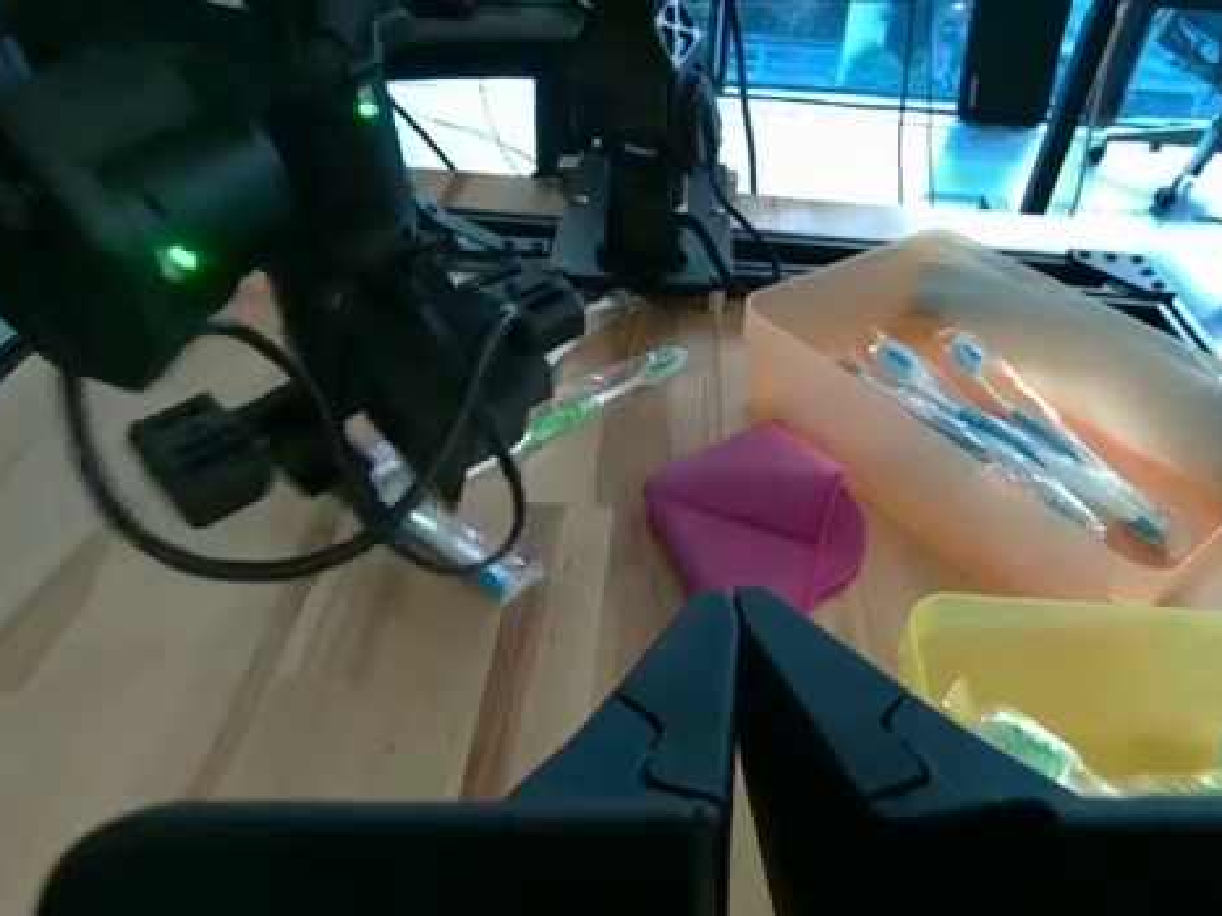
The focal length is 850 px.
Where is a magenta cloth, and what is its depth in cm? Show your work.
Position in the image: (754, 514)
Edges: (675, 567), (846, 487)
Size in the image = √((846 - 675)² + (567 - 487)²) = 189 px
Physical size ≈ 9.1 cm
Distance = focal length × physical size / size in the image = 850 × 9.1 / 189 = 40.9 cm
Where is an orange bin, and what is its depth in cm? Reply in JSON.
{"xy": [1207, 435], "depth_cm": 46.6}
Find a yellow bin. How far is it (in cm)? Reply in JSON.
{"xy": [1136, 679], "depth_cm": 32.3}
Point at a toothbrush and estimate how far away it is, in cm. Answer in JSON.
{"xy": [665, 357], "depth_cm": 53.6}
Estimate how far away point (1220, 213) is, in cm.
321.7
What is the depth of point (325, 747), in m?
0.32
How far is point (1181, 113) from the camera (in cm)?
344.7
